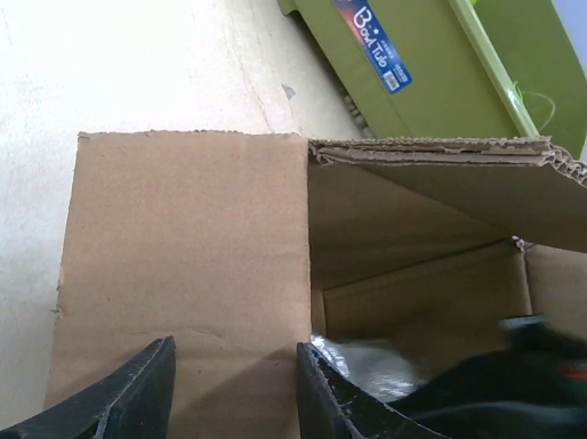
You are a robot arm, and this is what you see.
Operator: Direction check: does moving the label near (374,34) to the box near (224,242) mean going left or right in the image?
Robot: Left.
Operator: In the image, should the box near (224,242) move up or down to reach the label near (374,34)?
Robot: Up.
Operator: To get the label near (374,34) over to the box near (224,242), would it have to move closer to the camera or farther from the camera?
Robot: Closer.
